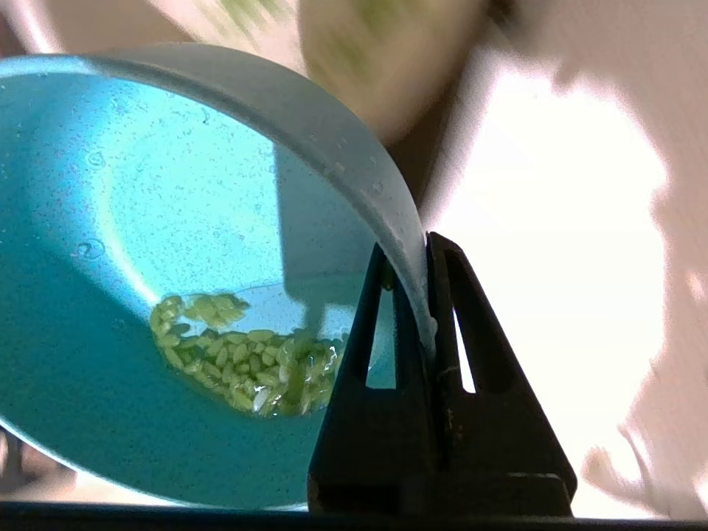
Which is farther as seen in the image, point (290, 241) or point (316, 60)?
point (316, 60)

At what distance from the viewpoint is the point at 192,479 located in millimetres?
153

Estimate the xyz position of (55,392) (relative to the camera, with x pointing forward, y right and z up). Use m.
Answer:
(0.149, -0.092, -0.039)

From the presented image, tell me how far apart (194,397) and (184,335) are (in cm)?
2.2

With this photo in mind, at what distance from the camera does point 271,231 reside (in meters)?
0.149

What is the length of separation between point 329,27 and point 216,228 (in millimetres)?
193

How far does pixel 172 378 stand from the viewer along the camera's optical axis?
0.550ft

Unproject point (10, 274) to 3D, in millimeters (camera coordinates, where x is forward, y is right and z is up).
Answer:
(141, -99, -3)

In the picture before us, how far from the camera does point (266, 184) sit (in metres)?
0.140

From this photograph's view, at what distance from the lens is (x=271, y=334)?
0.162 meters

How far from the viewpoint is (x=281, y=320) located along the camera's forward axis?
0.545ft

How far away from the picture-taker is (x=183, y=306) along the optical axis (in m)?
0.167

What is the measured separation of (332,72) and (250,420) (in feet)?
0.716

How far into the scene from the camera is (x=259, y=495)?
15.1 centimetres

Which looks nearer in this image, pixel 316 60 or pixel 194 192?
pixel 194 192
